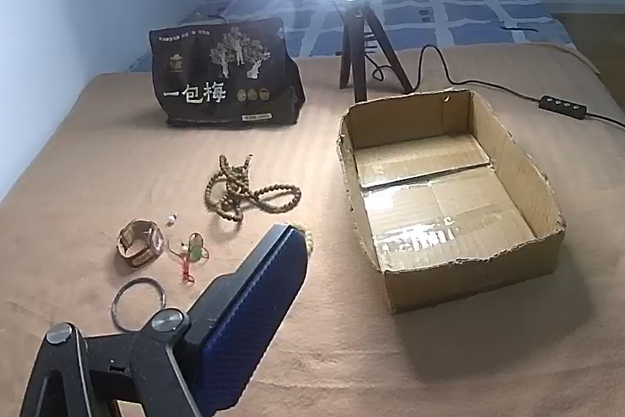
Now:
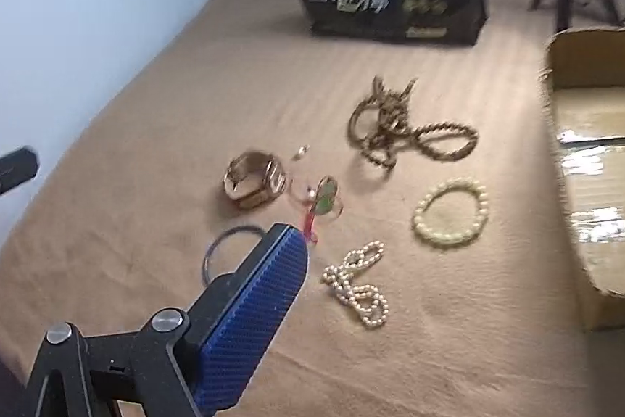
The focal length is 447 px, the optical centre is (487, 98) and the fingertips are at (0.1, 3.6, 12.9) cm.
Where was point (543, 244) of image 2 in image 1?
[354, 260]
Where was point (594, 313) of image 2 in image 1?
[396, 301]
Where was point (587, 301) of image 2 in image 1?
[390, 293]
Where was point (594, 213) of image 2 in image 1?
[389, 234]
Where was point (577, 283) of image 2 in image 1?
[381, 282]
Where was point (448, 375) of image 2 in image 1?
[299, 357]
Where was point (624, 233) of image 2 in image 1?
[414, 244]
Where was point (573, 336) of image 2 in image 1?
[384, 319]
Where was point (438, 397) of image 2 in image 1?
[295, 374]
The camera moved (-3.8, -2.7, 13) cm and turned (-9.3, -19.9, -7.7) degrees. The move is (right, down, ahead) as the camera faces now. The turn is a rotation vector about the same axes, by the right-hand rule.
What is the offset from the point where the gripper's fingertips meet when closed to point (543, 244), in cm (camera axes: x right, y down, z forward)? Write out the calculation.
In image 1: (354, 260)
Lens distortion: too large to triangulate
Estimated depth ≈ 30.9 cm
Right of the camera ≈ 4.1 cm
Down from the camera ≈ 10.6 cm
From the fingertips = (right, down, depth) − fingertips = (4.1, 10.6, 30.9) − (0.1, 3.6, 12.9) = (4.0, 7.0, 18.0) cm
Between the fingers? no
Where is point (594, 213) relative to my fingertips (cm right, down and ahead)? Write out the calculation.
In image 1: (389, 234)
Lens distortion: small
With the camera's turn undone = (389, 234) rotated by (9.3, 19.9, 7.7) degrees = (535, 152)
Disparity in y = 152 − 213 = -61 px
Pixels from centre = 152 − 98 = 54 px
Depth = (focal length × move down − pixels from centre × move ahead) / disparity = (447 × (-2.7) − 54 × 13) / (-61) = (-1206.9 − 702) / (-61) = -1908.9 / (-61) = 31.3 cm
Right of the camera ≈ 7.8 cm
Down from the camera ≈ 8.4 cm
From the fingertips = (right, down, depth) − fingertips = (7.8, 8.4, 31.3) − (0.1, 3.6, 12.9) = (7.7, 4.8, 18.4) cm
Between the fingers? no
